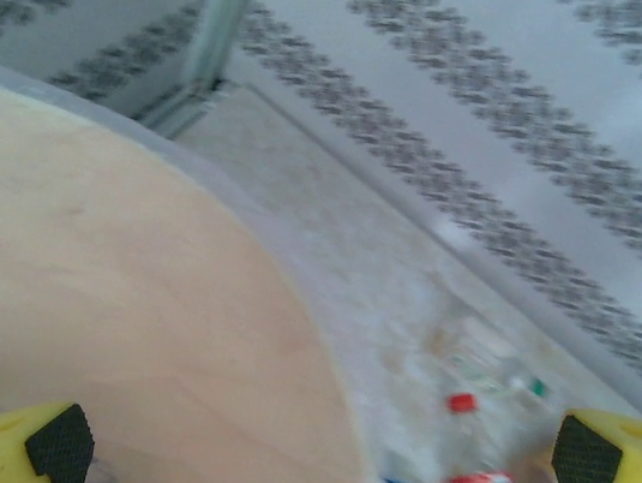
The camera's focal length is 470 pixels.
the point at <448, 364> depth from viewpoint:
553 millimeters
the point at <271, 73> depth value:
616 millimeters
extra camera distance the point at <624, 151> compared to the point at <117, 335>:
250 millimeters
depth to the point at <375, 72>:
556 millimeters
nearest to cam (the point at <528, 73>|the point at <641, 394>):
the point at <528, 73>
